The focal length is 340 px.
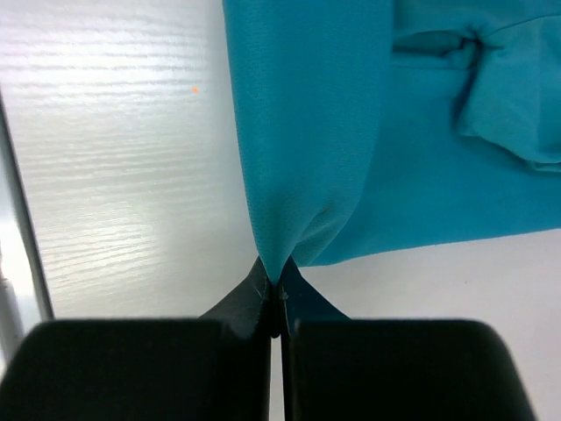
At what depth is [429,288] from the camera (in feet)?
0.730

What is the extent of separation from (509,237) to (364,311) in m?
0.119

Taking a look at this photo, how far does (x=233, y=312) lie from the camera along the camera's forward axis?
0.275 ft

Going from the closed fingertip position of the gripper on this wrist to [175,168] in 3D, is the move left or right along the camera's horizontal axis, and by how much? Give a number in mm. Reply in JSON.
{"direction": "left", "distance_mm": 49}

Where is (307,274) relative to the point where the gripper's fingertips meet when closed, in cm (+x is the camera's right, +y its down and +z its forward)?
(1.8, 1.5, 4.8)

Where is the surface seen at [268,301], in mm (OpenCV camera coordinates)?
(-3, 25, 96)

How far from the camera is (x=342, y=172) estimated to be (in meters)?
0.162

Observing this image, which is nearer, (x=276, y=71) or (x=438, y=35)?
(x=276, y=71)

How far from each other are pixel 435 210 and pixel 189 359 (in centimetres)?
20.6

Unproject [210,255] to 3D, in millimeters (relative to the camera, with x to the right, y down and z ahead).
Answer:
(-36, 23, 180)

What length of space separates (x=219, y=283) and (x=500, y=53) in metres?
0.202

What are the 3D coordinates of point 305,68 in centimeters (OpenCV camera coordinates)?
(1.1, -6.0, 14.3)

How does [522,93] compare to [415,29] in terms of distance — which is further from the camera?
[522,93]

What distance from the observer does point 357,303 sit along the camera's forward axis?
8.24 inches

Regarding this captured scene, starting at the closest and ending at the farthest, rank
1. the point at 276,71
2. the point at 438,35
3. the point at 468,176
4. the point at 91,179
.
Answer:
the point at 276,71, the point at 91,179, the point at 438,35, the point at 468,176

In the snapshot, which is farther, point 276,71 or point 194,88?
point 194,88

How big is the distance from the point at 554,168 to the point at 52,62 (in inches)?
11.33

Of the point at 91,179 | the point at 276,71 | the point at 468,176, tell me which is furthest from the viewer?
the point at 468,176

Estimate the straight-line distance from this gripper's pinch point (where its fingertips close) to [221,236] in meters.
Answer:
0.043

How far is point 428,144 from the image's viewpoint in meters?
0.199

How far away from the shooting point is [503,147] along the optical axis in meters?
0.210

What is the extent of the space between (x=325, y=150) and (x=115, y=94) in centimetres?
10.0

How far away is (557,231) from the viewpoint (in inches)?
9.71

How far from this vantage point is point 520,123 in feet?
0.663

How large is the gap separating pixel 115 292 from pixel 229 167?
8.4 centimetres

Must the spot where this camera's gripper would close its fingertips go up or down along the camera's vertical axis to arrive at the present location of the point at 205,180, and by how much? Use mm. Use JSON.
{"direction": "up", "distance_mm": 36}

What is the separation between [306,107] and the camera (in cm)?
14.7
